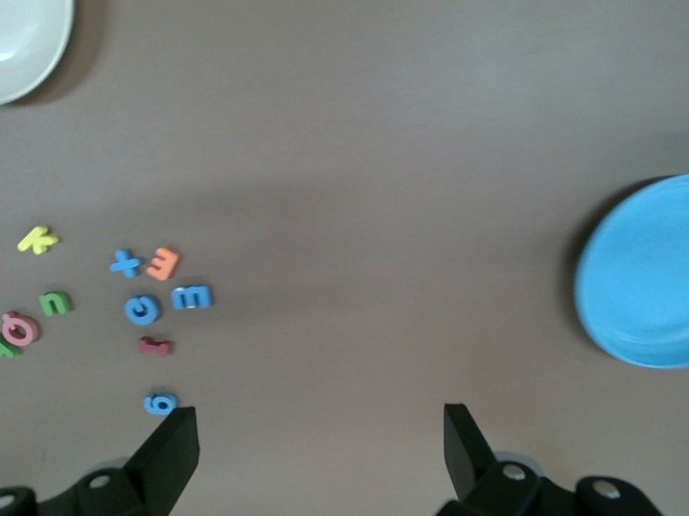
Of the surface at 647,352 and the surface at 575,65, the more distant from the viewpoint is the surface at 647,352.
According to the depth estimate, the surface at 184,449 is 0.138 m from the camera.
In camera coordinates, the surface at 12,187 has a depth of 0.412 m.
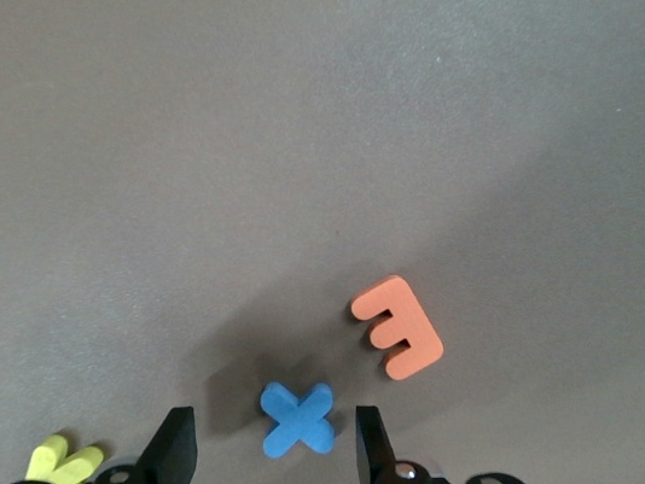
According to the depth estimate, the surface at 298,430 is 0.155 m from the camera.
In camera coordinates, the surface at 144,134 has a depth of 0.156 m.
